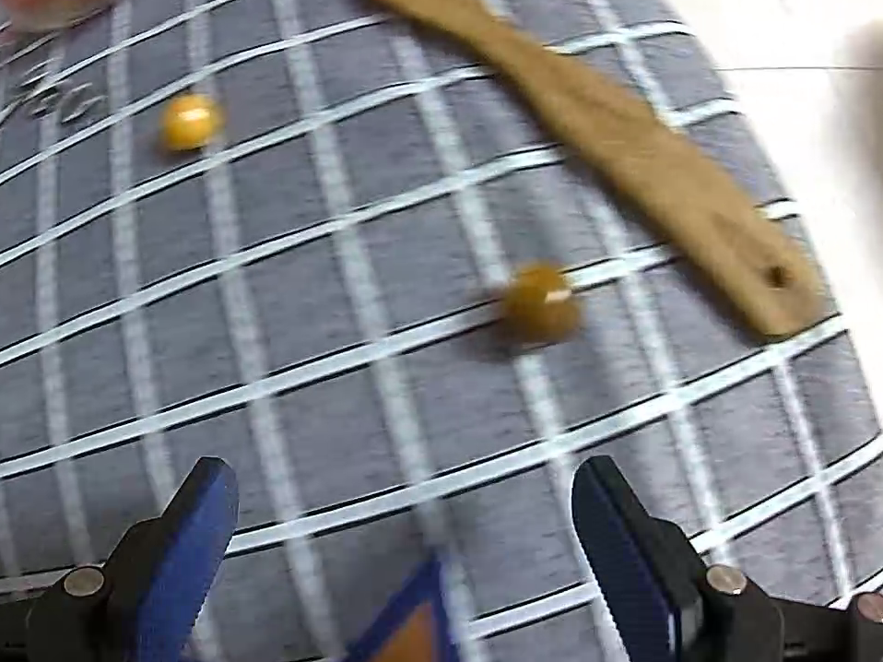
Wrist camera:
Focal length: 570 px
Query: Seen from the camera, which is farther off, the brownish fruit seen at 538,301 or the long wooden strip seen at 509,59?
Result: The long wooden strip.
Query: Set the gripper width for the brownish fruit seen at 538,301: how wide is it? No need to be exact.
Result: About 2 centimetres.
